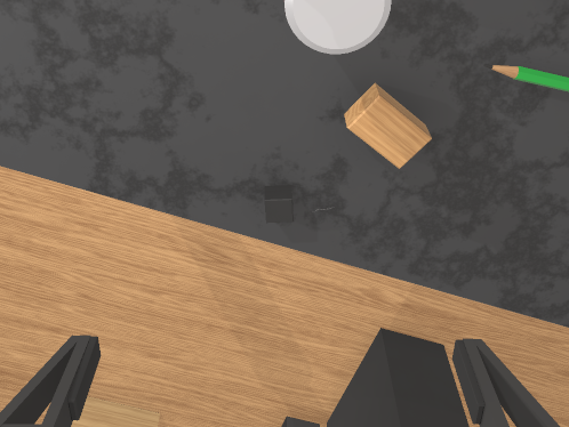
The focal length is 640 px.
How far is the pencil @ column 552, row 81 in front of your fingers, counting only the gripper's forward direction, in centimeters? 35.3 cm
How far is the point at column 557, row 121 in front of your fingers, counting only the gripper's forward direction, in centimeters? 36.3 cm
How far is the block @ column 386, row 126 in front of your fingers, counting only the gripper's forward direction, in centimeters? 33.6 cm
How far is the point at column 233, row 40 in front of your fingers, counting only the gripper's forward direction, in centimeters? 36.0 cm
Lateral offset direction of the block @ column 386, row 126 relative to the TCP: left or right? Right
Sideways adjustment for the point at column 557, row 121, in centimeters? Right by 21.3 cm
